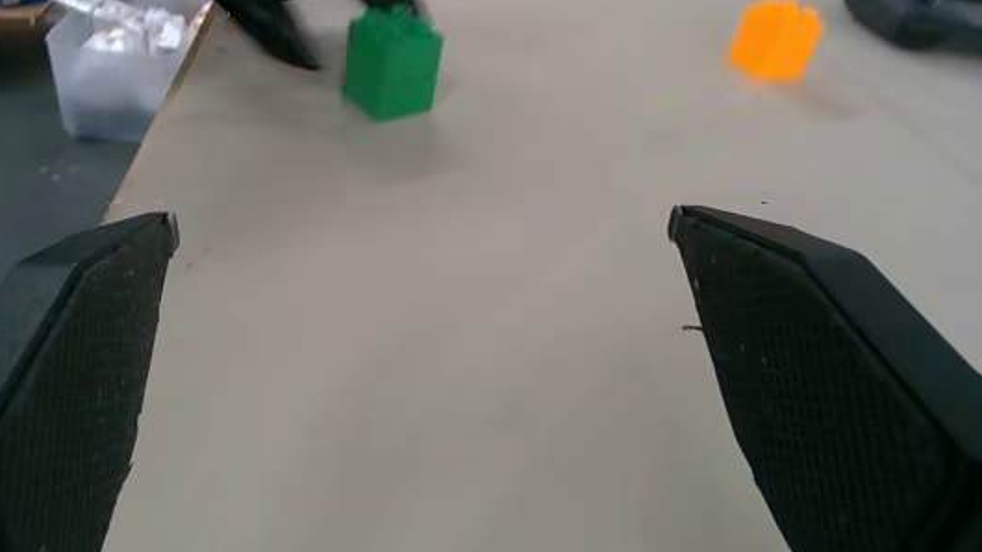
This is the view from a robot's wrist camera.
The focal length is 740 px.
Query: Measuring sideways from the orange-yellow cube @ (779,36), which edge of the frame, left or right, could a ruler reach only in the longest distance?
Result: left
Query: To slide the green cube @ (395,49) toward the orange-yellow cube @ (779,36), which way should I push it, right or left, from the camera's view?
Result: right
